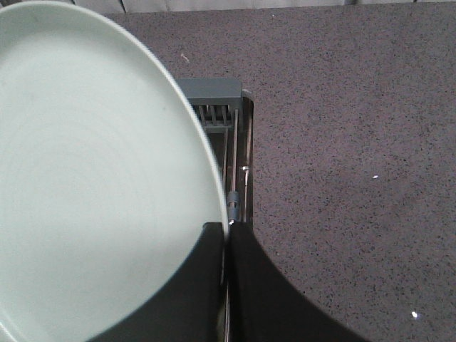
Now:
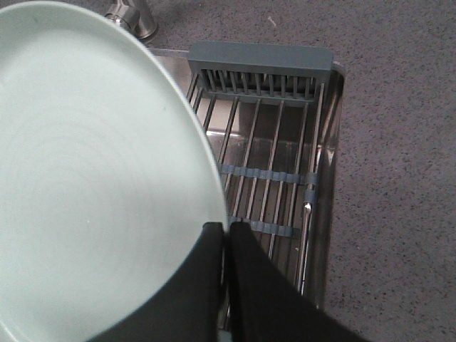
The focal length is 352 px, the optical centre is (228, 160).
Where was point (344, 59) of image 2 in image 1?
[251, 86]
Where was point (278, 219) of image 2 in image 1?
hidden
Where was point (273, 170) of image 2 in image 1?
hidden
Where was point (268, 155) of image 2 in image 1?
hidden
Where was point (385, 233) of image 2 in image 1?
[300, 236]
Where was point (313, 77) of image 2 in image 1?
[228, 104]
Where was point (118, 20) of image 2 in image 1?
hidden
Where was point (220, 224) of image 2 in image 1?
on the gripper
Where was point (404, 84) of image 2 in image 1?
[303, 103]
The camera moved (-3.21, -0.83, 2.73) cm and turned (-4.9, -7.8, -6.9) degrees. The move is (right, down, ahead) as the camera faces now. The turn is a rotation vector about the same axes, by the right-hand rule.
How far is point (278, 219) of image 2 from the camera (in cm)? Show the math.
Match in image 1: hidden, so can't triangulate
Estimated depth: about 44.1 cm
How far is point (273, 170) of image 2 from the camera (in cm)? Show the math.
Match in image 1: hidden, so can't triangulate
Estimated depth: about 47.1 cm
